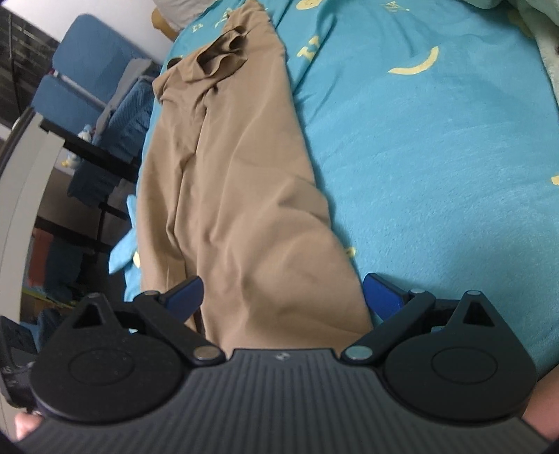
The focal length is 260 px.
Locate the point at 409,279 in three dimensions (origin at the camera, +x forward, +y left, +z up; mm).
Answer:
(144, -77, -38)

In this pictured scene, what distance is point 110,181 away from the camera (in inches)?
44.55

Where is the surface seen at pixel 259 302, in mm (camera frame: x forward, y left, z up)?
(167, 17, -57)

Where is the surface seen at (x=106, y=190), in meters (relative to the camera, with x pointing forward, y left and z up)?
(1.172, 0.964, 0.143)

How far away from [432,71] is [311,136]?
0.130 m

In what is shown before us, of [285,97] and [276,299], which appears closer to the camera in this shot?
[276,299]

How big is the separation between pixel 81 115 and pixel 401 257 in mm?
1675

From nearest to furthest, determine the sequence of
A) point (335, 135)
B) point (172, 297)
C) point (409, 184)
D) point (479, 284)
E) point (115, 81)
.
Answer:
point (172, 297), point (479, 284), point (409, 184), point (335, 135), point (115, 81)

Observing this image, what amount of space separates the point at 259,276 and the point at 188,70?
1.234 ft

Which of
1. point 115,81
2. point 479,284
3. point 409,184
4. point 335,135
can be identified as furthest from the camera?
point 115,81

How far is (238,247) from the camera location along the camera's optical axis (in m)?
0.186

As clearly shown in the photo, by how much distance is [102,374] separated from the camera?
0.041 metres

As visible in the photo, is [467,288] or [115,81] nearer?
[467,288]

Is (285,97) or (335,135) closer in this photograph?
(335,135)

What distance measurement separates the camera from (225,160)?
0.235 m

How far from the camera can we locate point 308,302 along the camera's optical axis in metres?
0.158

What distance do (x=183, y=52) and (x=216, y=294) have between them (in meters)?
0.754

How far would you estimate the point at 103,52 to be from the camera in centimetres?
89.1

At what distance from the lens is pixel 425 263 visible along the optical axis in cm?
14.1

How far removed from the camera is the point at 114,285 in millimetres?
1256

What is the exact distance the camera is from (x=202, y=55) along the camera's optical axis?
0.330 meters

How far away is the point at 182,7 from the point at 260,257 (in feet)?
3.544

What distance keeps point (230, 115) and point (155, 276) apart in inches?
7.64
